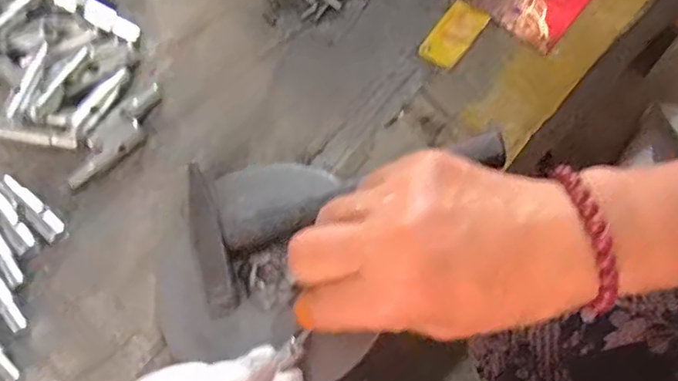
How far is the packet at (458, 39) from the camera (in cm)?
35.9
